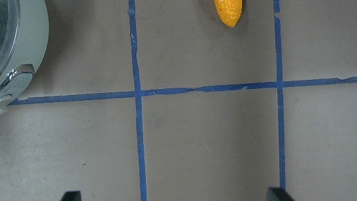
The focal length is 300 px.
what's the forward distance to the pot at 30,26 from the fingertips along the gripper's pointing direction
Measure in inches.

8.9

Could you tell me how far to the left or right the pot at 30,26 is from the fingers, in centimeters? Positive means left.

15.9

